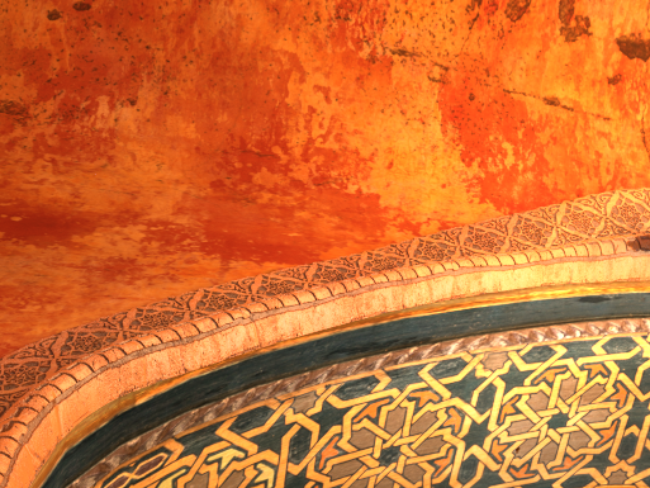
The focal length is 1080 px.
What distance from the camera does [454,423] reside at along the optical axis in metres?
3.50

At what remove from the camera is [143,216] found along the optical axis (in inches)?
135

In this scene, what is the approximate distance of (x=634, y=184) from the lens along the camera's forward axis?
3799 mm

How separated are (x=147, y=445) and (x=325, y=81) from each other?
160cm

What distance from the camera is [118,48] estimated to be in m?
3.84

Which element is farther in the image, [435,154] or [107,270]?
[435,154]

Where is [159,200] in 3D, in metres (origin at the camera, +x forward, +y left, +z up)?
(3.50, 0.49, 0.12)

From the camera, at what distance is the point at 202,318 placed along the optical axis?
276cm

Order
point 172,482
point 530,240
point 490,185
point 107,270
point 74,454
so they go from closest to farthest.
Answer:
point 74,454 < point 172,482 < point 107,270 < point 530,240 < point 490,185

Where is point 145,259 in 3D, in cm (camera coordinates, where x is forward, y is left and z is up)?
(319, 49, -5)

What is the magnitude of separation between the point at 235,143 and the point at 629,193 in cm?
134

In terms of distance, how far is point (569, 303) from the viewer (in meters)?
3.48

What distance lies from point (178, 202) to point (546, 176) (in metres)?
1.24

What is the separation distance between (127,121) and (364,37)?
86 centimetres

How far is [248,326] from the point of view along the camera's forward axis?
9.20 ft

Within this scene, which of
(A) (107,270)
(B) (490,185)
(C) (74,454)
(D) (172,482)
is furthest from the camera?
(B) (490,185)

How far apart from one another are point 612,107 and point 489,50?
1.64 ft

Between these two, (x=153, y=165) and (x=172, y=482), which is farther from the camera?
(x=153, y=165)

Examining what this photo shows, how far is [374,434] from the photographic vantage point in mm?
3336

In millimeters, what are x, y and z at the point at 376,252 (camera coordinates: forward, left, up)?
(3367, -162, -28)

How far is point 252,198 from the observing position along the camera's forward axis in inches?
141

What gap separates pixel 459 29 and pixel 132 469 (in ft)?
6.71

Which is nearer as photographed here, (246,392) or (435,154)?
(246,392)
